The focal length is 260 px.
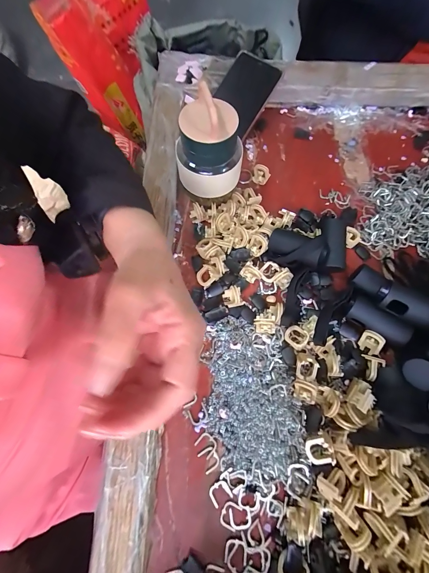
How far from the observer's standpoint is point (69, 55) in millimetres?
584

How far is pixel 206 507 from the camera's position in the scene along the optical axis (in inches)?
10.16

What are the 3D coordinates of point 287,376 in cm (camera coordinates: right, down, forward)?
(7.8, 9.3, 28.1)

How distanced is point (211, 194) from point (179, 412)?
0.241 metres

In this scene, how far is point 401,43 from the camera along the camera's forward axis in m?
0.463

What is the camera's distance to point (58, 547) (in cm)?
37.8

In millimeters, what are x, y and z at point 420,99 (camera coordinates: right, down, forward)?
(317, -289, 358)

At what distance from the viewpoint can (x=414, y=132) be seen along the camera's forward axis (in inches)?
14.50

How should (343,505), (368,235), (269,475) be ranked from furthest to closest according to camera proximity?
(368,235)
(269,475)
(343,505)

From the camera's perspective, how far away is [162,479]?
0.264 m

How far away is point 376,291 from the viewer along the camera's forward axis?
0.919 ft

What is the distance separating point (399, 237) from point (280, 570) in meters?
0.359

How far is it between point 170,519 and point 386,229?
38.7cm

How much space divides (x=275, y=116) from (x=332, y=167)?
12.8 centimetres

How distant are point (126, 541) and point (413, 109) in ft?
2.098

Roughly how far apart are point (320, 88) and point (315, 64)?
0.049m

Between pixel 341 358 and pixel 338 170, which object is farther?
pixel 338 170

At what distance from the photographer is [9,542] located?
310mm

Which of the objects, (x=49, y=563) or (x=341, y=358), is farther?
(x=49, y=563)

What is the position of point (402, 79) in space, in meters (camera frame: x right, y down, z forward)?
(0.283, -0.313, 0.349)

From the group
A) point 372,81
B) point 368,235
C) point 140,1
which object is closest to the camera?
point 368,235

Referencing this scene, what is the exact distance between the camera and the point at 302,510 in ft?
0.817
